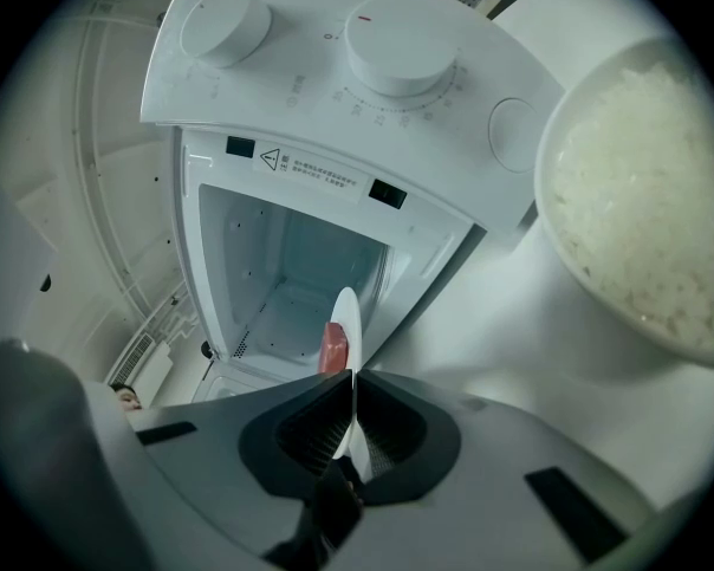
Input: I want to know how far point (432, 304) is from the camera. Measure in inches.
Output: 6.6 inches
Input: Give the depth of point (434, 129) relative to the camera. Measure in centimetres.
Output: 5.7 centimetres
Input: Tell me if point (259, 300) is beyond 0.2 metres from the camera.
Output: yes
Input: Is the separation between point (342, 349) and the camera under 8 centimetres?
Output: no
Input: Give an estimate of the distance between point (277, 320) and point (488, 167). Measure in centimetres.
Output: 41.1 centimetres
